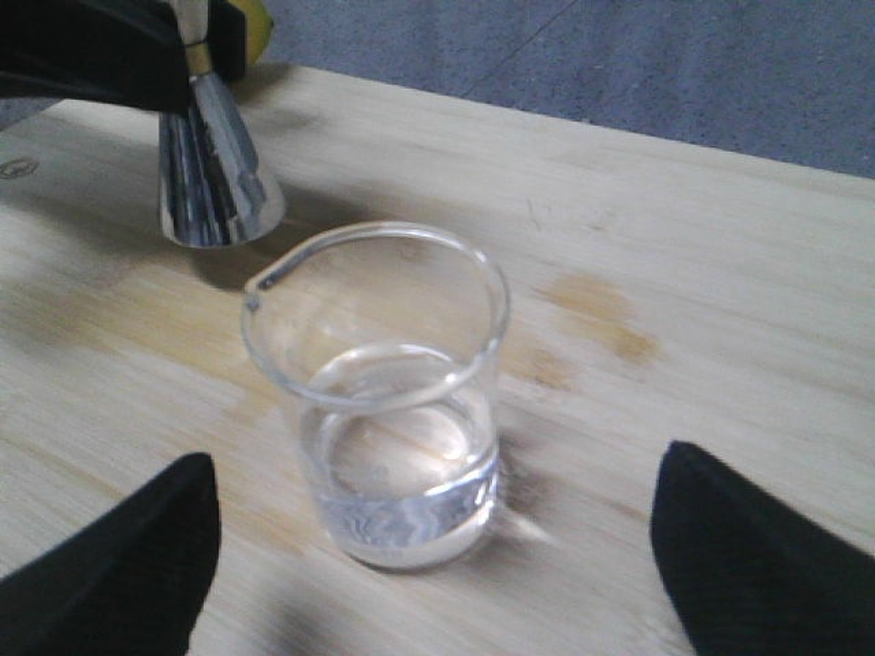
From the end effector fingertips to the lemon it is 28.3 cm.
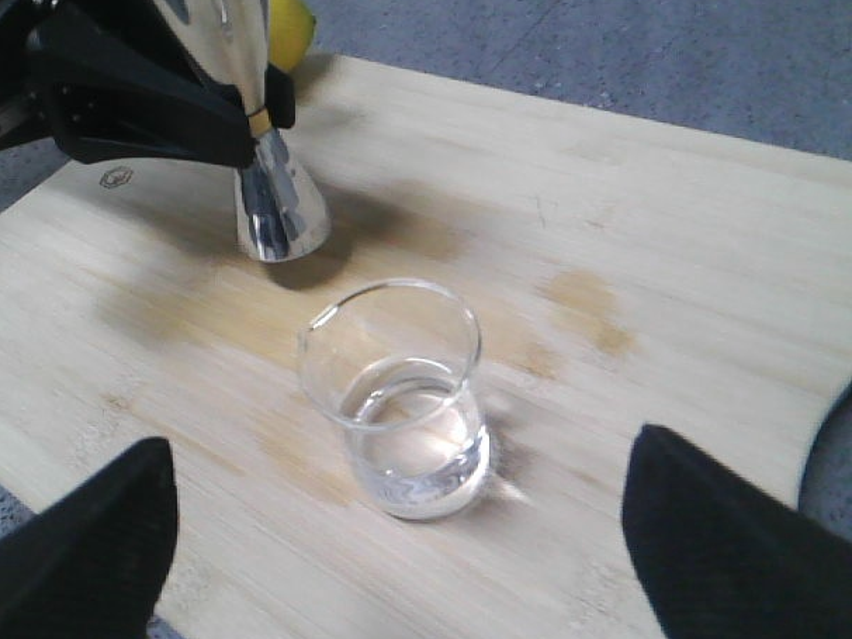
From the end effector fingertips to the lemon it is 31.1 cm.
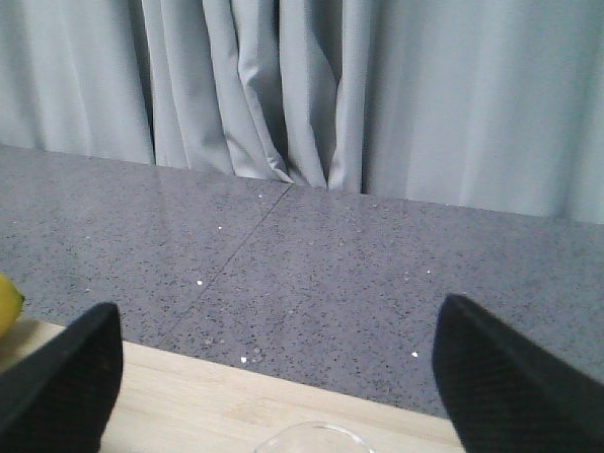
From the end effector fingertips to the lemon it is 27.2 cm.
